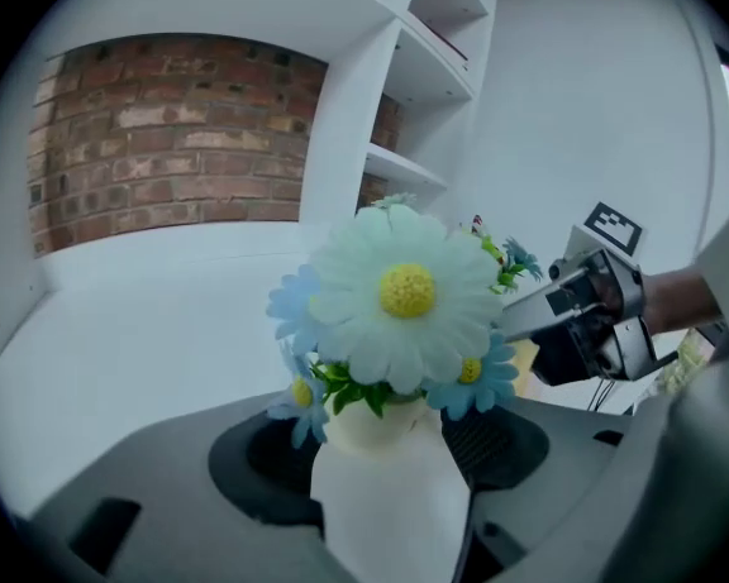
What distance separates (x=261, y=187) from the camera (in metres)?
0.445

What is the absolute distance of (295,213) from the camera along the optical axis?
53.5cm

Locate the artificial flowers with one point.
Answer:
[406,292]

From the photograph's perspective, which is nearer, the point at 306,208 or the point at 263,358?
the point at 263,358

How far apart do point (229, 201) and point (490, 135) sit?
64.7 cm

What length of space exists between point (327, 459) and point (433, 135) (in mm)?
666

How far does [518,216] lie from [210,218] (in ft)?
2.353

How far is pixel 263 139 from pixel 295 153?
0.092 m

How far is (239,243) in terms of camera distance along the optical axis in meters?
0.388

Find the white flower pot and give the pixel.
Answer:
(394, 534)

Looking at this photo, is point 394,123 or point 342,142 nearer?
point 342,142

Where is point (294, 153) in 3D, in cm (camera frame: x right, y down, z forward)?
(-19.7, -37.3, 44.5)

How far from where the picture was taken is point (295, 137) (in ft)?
1.384

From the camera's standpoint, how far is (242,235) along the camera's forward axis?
1.306ft

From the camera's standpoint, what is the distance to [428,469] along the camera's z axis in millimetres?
123

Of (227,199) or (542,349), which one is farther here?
(227,199)

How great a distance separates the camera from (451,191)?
41.7 cm

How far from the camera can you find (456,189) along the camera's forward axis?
405mm

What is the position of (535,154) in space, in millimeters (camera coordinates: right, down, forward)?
(343, -286, 251)
